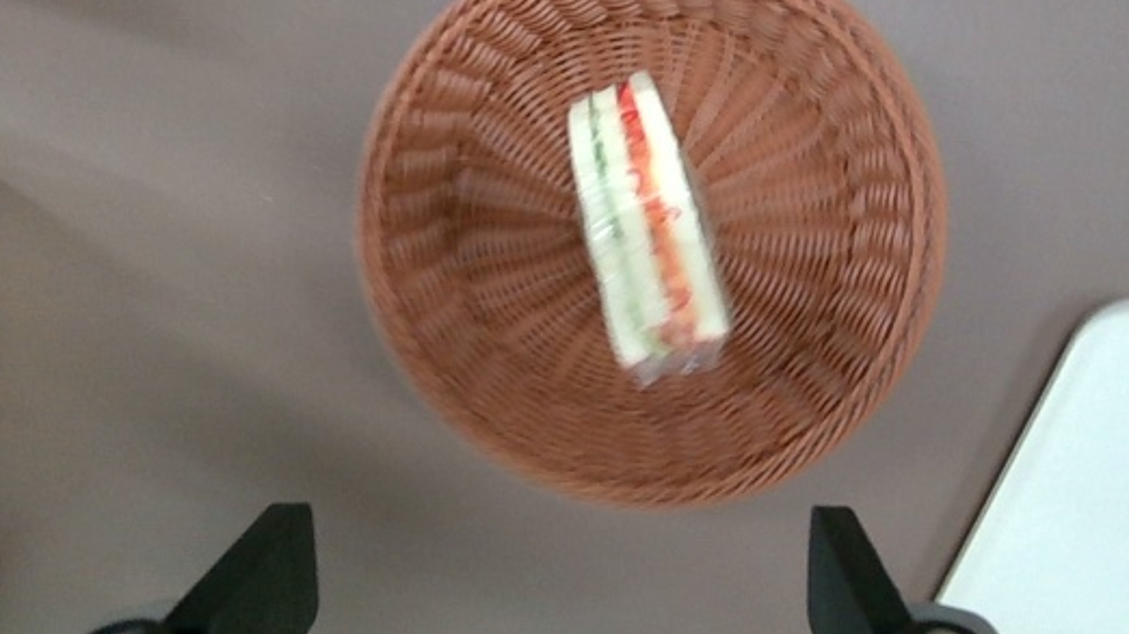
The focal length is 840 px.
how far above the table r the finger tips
0.316 metres

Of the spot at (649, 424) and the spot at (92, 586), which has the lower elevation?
the spot at (92, 586)

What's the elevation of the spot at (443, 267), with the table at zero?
0.020 metres

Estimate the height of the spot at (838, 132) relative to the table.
0.016 metres

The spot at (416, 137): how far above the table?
0.041 metres

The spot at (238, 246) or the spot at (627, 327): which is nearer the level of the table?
the spot at (238, 246)

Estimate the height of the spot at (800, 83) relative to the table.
0.017 metres

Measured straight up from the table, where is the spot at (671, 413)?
0.018 metres

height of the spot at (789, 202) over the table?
0.016 metres

